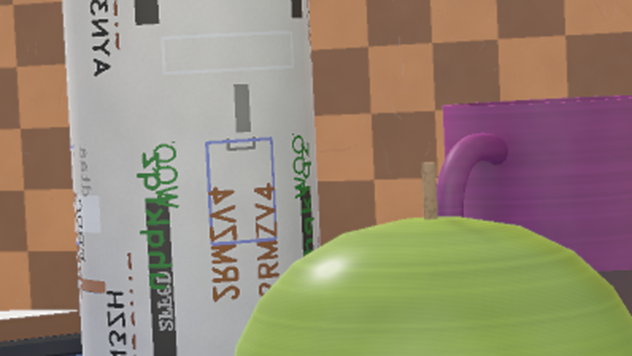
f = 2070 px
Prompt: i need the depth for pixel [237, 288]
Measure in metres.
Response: 0.506

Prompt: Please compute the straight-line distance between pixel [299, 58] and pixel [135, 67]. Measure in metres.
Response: 0.043

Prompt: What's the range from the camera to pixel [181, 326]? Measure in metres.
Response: 0.505

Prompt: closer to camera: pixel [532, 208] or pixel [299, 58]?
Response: pixel [299, 58]

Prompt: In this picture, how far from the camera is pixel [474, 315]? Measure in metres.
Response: 0.343

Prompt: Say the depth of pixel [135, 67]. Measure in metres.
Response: 0.504

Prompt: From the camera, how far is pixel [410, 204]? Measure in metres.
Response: 1.070

